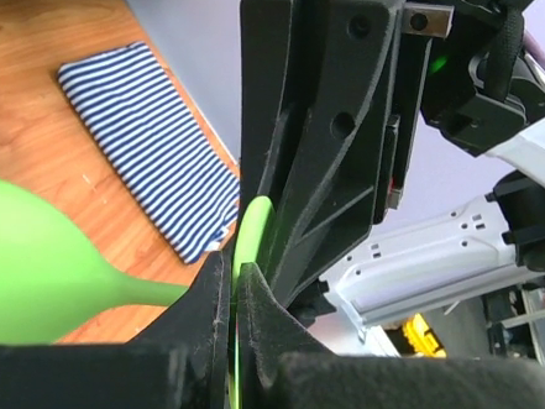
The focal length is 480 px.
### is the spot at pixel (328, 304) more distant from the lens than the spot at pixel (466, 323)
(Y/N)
N

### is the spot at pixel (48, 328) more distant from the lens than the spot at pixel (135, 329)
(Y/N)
N

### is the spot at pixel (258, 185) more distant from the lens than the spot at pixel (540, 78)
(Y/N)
N

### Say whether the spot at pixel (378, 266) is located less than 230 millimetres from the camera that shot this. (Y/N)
N

